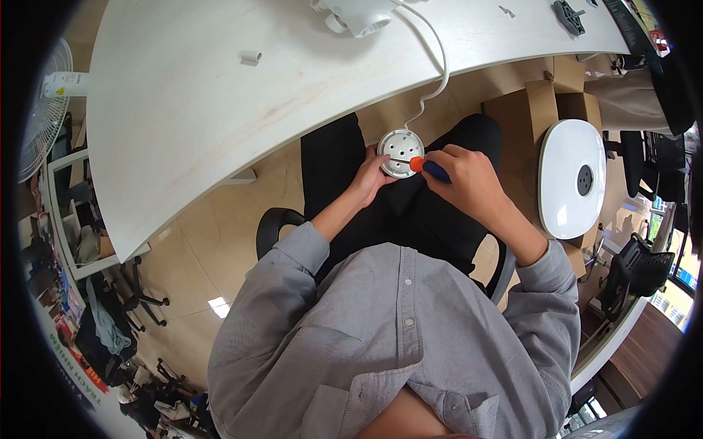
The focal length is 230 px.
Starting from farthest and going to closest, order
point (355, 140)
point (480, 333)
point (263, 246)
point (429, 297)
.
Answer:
point (355, 140) > point (263, 246) > point (429, 297) > point (480, 333)

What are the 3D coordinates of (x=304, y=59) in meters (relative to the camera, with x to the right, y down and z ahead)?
(-0.057, -0.143, 0.185)

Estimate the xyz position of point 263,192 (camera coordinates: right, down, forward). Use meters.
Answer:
(-0.452, -0.051, 0.961)

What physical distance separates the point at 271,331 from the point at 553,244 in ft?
1.463

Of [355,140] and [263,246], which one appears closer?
[263,246]

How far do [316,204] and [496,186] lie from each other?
37.7 cm

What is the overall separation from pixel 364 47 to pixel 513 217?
0.286m

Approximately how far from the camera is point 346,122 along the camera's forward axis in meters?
0.485

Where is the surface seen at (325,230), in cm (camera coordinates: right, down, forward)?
(-6.9, 5.1, 42.0)

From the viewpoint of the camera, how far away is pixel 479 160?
0.266 meters

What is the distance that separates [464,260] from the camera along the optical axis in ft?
1.669

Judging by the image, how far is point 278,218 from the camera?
45.1 cm

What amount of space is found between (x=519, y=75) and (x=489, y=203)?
1087 millimetres

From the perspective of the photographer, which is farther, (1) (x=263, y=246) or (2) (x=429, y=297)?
(1) (x=263, y=246)

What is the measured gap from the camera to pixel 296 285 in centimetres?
34.9

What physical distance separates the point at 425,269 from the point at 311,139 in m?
0.354

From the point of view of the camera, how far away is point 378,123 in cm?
90.3

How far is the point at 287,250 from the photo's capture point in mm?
380

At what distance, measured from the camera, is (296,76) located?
0.620 feet

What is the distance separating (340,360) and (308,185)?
1.247 feet

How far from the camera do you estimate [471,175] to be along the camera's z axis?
26.7cm

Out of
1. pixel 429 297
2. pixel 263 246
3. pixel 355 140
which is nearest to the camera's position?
pixel 429 297
